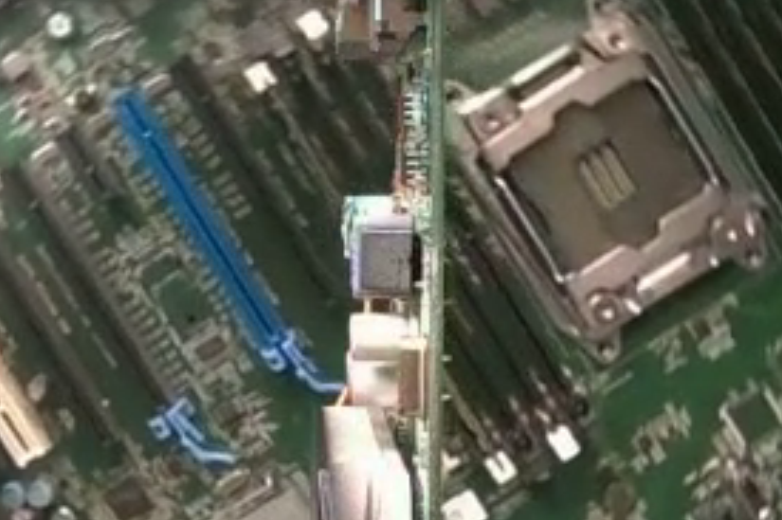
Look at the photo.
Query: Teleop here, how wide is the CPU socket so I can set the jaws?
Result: My estimate is 7.7 centimetres.
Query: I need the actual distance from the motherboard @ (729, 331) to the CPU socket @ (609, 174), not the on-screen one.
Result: 6.4 centimetres
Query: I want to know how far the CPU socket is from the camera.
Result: Depth: 35.5 centimetres.
